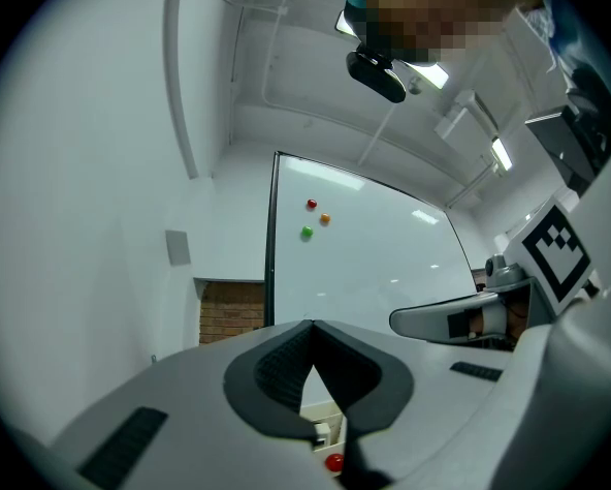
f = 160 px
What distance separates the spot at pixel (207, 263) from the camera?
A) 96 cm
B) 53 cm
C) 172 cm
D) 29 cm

A

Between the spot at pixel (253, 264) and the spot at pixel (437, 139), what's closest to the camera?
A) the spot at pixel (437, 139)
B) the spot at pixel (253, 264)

B

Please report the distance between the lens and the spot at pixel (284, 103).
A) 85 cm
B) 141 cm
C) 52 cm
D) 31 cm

B

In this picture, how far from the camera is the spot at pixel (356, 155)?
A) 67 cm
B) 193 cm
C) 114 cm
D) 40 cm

B

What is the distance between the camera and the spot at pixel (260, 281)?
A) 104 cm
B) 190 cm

A

